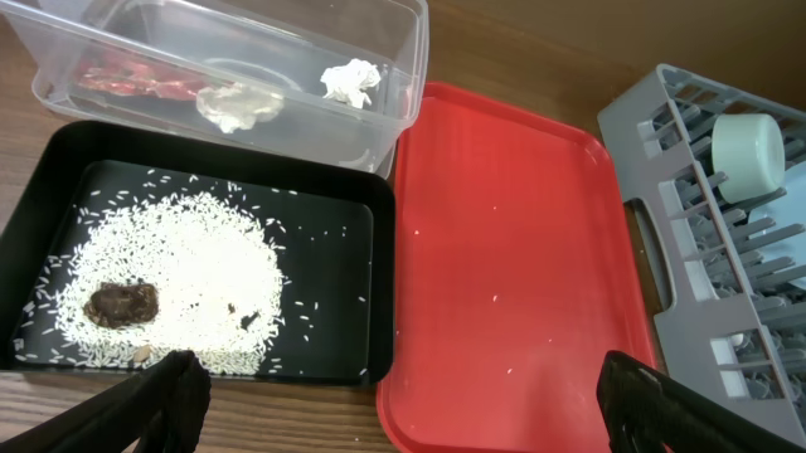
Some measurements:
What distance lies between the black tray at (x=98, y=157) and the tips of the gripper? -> 364 mm away.
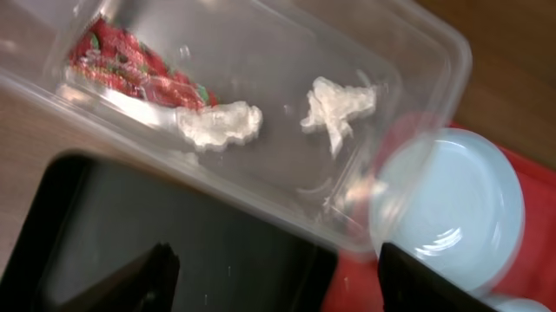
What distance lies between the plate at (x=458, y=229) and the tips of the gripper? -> 316 mm away.
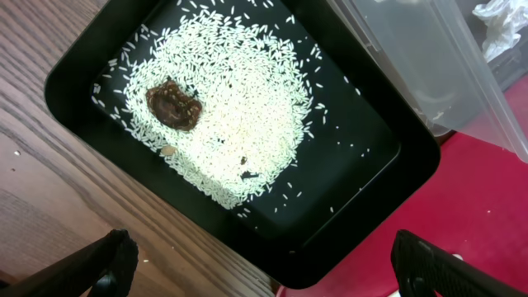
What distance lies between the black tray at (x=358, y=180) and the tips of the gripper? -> 199 mm away.
